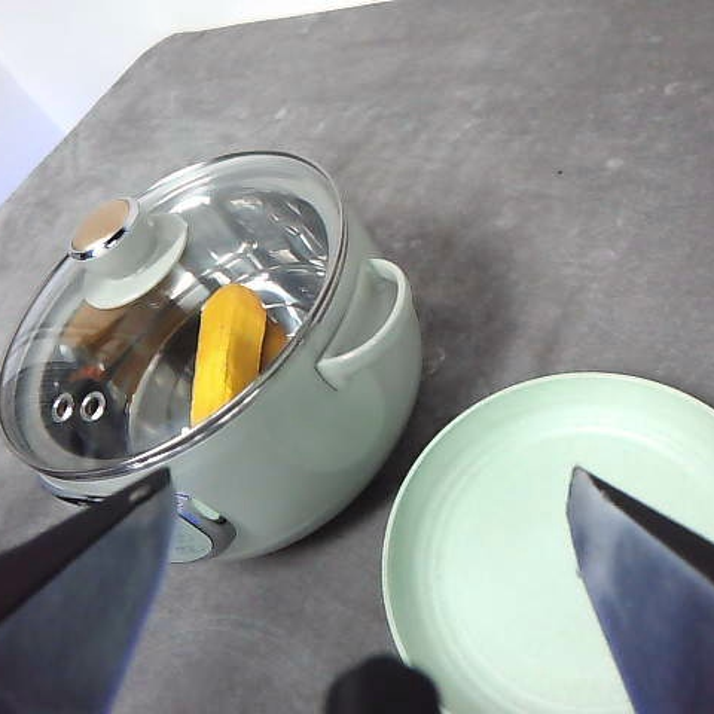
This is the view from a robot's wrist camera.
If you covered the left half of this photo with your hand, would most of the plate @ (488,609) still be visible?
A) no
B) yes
B)

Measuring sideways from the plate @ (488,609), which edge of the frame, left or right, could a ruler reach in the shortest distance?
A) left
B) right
B)

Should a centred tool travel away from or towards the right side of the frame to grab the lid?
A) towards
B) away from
B)

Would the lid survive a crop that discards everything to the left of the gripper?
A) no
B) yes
A)

